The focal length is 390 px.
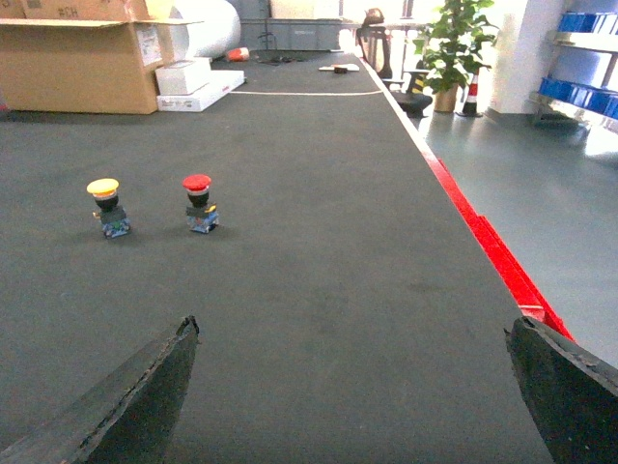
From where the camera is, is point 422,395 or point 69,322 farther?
point 69,322

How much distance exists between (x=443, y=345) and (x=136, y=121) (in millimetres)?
1063

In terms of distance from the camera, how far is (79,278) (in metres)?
0.472

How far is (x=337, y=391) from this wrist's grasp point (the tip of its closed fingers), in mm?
267

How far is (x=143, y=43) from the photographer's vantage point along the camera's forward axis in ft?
3.638

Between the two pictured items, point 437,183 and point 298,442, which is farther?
point 437,183

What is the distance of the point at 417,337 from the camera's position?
39.6cm

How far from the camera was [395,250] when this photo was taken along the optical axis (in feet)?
1.773

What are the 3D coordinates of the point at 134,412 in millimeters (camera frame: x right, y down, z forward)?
(-34, 32, 72)

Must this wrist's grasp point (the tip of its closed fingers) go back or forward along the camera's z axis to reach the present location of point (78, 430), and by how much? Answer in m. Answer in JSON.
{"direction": "back", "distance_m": 0.038}

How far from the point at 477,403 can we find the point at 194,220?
0.423 m

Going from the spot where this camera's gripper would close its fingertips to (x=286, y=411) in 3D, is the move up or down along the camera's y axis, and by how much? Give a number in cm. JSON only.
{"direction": "down", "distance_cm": 12.2}

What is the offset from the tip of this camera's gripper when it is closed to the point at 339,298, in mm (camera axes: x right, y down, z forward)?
(18, 44, 346)

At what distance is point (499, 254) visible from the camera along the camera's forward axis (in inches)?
21.25

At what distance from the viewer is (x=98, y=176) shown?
76.1 centimetres

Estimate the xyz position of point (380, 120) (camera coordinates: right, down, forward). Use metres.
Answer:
(0.192, -0.354, 1.145)

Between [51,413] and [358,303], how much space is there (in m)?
0.303

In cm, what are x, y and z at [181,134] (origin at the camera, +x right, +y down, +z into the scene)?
(-34.9, -27.3, 100.3)

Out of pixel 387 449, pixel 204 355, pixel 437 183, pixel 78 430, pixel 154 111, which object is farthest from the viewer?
pixel 154 111

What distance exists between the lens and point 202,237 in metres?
0.558

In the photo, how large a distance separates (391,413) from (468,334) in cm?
12.9

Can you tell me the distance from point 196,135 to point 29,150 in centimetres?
37.6

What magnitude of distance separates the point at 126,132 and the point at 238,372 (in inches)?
34.67

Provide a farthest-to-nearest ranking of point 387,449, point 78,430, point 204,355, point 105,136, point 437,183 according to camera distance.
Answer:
point 105,136, point 437,183, point 204,355, point 387,449, point 78,430

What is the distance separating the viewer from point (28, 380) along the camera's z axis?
349 millimetres

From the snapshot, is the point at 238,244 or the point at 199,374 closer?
the point at 199,374

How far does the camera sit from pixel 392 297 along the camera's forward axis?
0.451 meters
